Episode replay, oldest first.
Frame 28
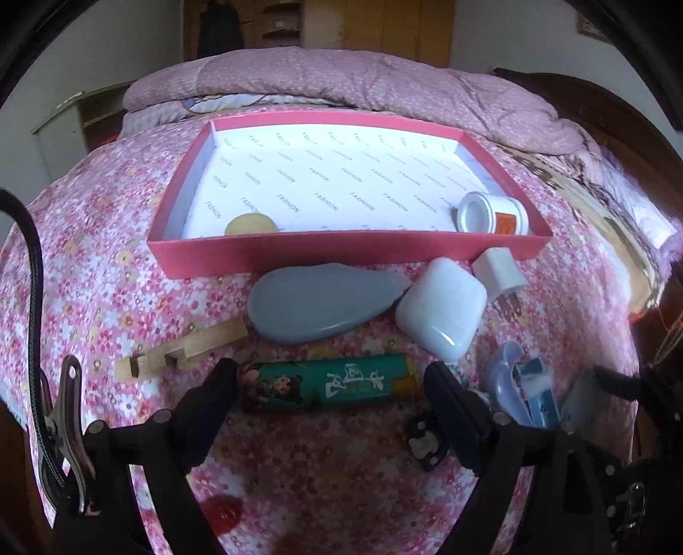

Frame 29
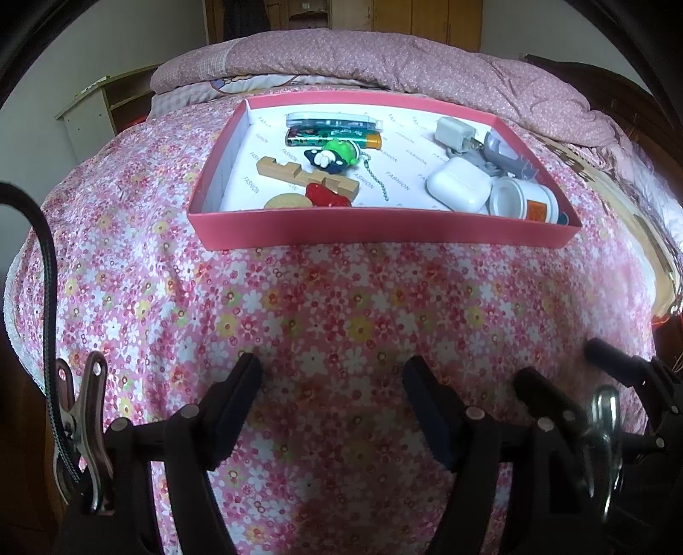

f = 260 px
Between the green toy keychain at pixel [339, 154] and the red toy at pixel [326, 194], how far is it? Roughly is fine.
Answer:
roughly 37 millimeters
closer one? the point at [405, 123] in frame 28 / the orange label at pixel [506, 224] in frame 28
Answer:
the orange label at pixel [506, 224] in frame 28
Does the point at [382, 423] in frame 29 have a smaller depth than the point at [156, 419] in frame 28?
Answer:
no
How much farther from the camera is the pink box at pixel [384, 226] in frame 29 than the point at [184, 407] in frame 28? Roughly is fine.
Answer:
65 millimeters
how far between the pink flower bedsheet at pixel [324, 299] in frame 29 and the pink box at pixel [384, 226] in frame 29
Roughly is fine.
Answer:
roughly 51 millimeters
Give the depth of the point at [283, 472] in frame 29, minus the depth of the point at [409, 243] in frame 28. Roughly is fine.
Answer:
-43 millimeters
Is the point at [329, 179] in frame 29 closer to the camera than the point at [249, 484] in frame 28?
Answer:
no
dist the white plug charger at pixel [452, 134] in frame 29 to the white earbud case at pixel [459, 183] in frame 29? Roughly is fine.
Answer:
roughly 80 millimeters
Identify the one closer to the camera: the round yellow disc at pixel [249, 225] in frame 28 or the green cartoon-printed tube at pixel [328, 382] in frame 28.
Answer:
the green cartoon-printed tube
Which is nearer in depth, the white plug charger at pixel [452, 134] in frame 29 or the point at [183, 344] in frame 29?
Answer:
the point at [183, 344] in frame 29
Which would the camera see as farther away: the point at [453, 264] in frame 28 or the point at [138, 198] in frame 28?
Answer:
the point at [138, 198] in frame 28
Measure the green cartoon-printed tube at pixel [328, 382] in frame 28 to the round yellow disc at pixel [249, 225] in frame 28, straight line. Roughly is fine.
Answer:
roughly 98 millimeters
